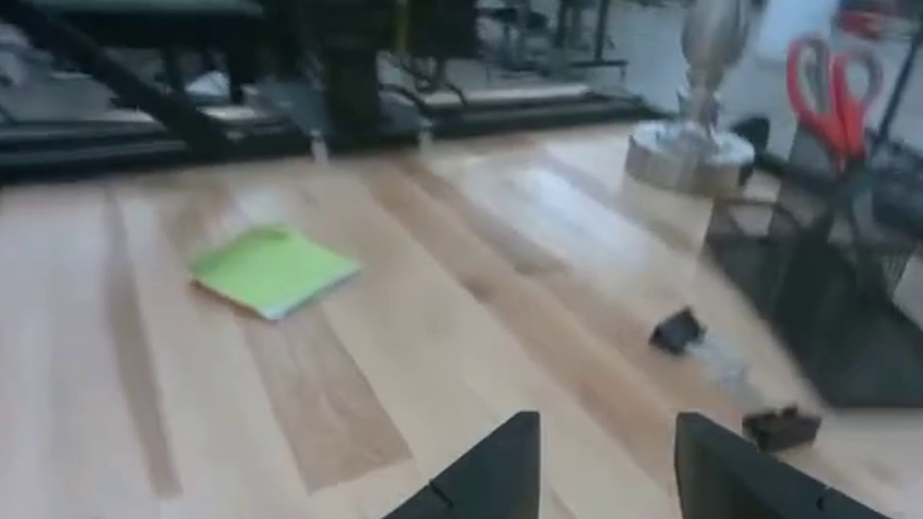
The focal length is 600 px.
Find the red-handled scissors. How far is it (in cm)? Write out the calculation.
Location: (831, 111)
Edges: (789, 91), (864, 110)
Apparent size = sqrt((864 - 789)**2 + (110 - 91)**2) = 77 px
Actual size ~ 5.6 cm
Depth = focal length * actual size / apparent size = 600 * 5.6 / 77 = 43.6 cm
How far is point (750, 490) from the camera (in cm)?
7.5
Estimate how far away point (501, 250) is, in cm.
44.5
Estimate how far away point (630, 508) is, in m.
0.258
